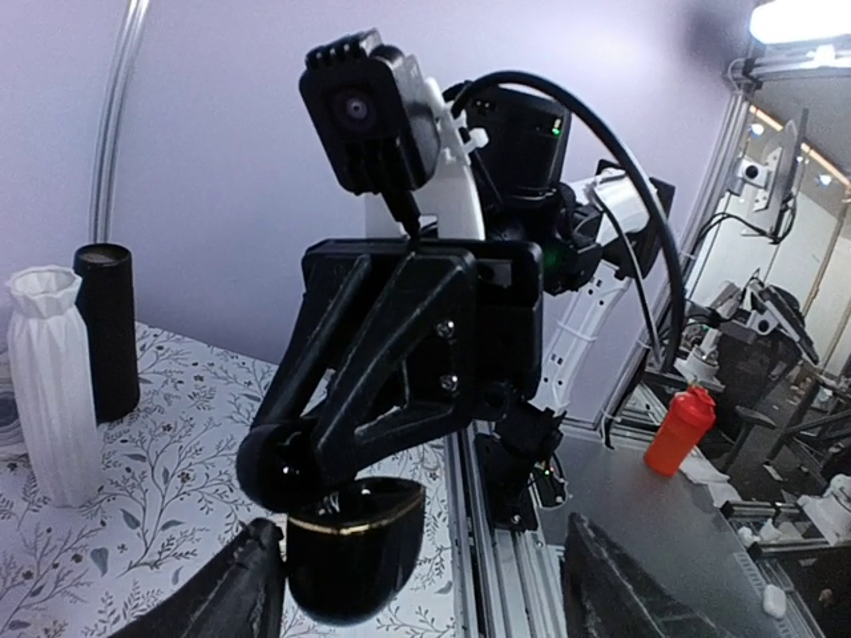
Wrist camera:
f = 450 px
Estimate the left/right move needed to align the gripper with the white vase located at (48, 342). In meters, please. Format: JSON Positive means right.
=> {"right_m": -0.306}
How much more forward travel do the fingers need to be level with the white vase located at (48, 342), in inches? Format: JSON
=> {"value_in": 7.2}
